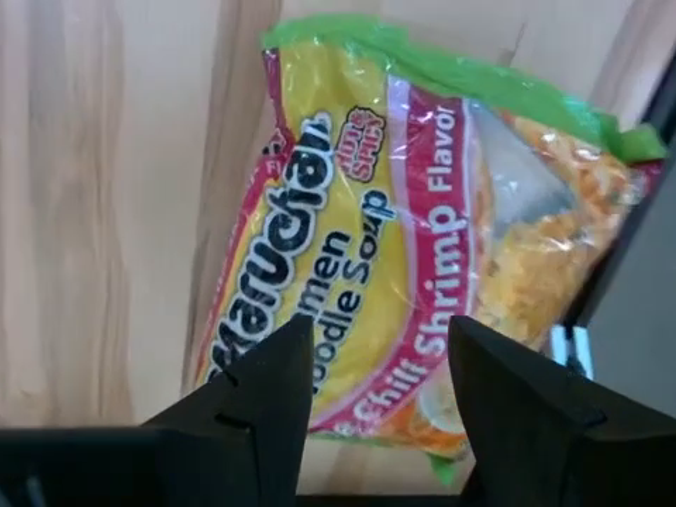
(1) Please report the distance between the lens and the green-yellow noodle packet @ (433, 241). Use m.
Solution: It's roughly 0.117 m from the lens.
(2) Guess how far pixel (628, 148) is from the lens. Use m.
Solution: Roughly 0.130 m.
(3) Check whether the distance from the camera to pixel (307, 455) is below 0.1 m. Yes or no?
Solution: no
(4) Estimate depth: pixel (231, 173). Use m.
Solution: Its depth is about 0.145 m.
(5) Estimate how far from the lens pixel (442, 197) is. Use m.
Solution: 0.115 m or so.
